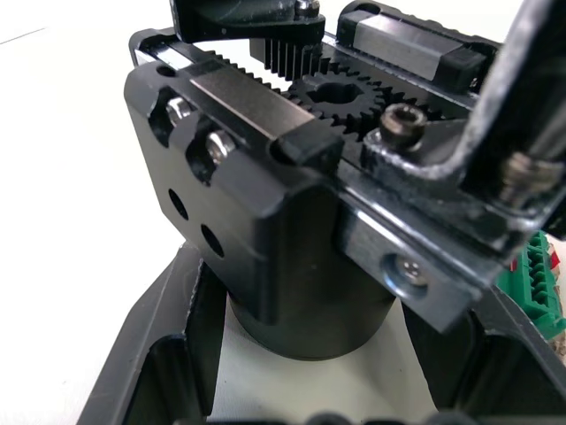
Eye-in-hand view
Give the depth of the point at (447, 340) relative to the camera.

~6.7 centimetres

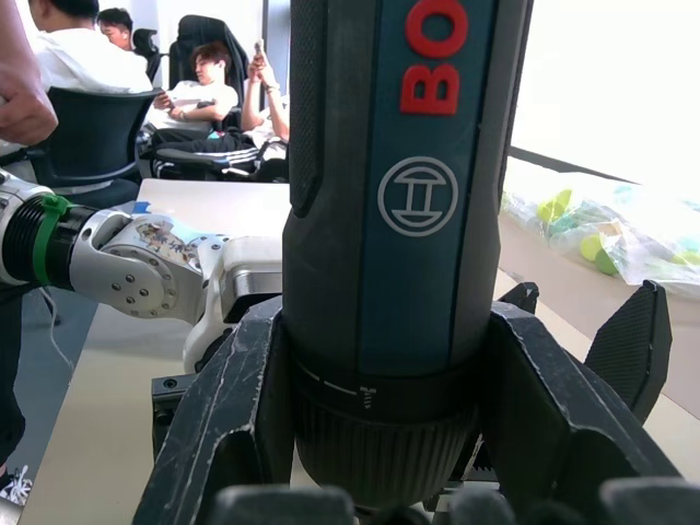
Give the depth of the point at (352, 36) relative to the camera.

~5.8 centimetres

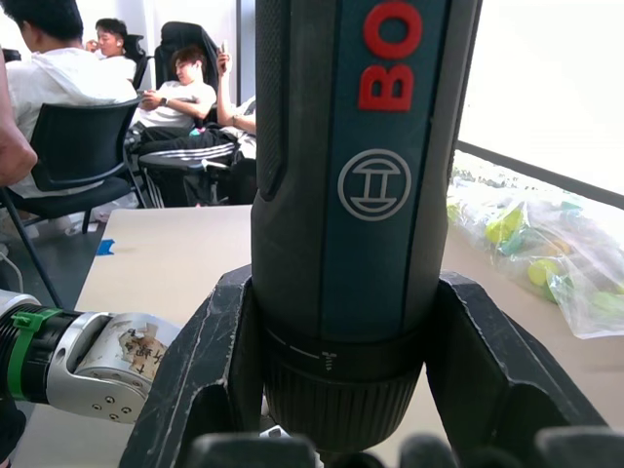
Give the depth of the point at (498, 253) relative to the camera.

~53.6 centimetres

